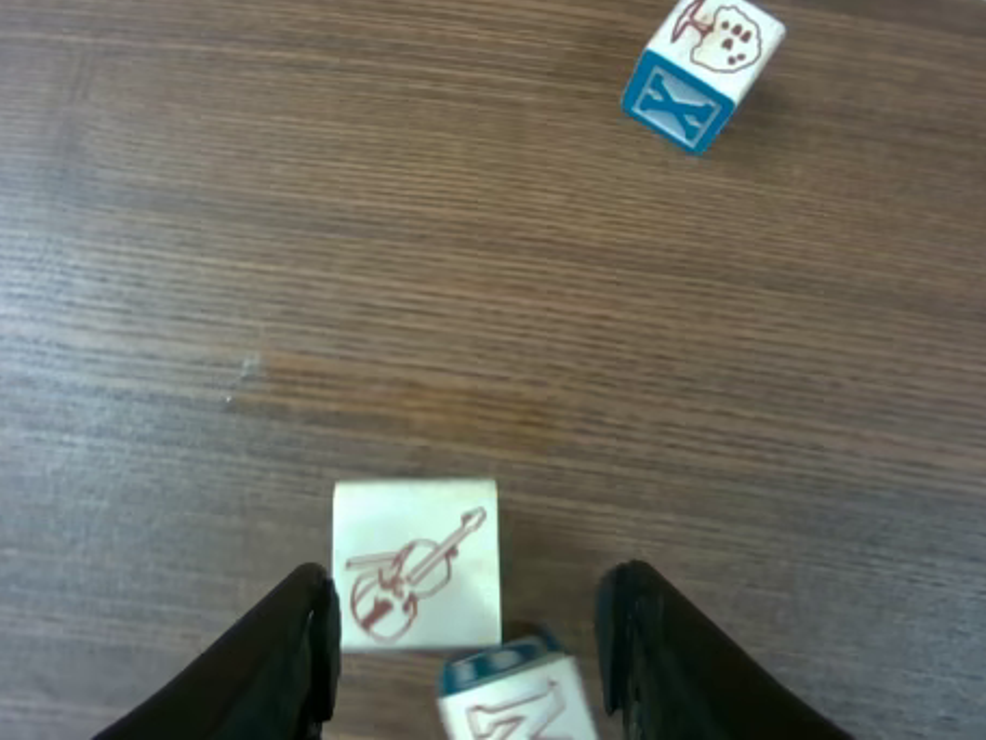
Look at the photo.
Starting above the violin cube at x=418, y=565, does the gripper need to move left in the image to reach the blue-marked cube at x=710, y=48?
A) yes
B) no
=> B
Suppose the blue-marked cube at x=710, y=48 stays put and the gripper edges right from the camera's view. Does the gap between them shrink?
A) yes
B) no
=> A
